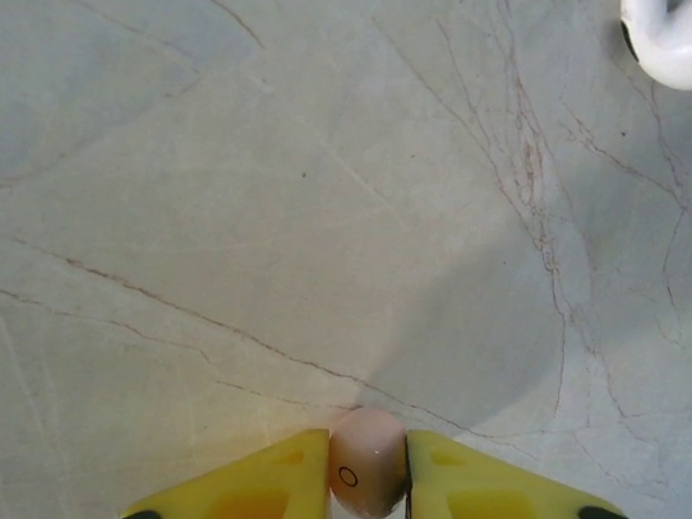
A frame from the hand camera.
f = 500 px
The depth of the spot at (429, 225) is 8.5 centimetres.
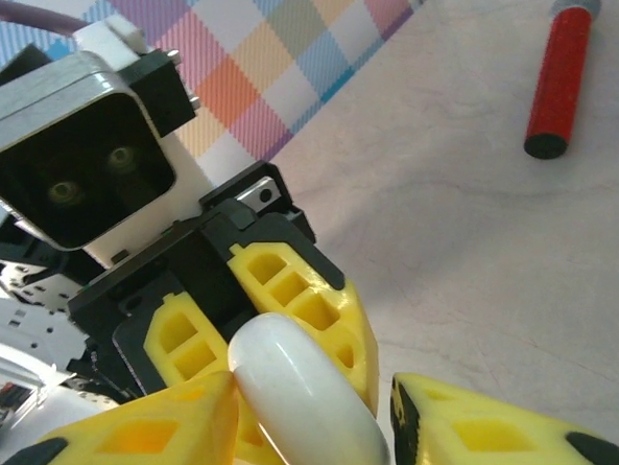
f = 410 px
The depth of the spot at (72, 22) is 14.2 centimetres.
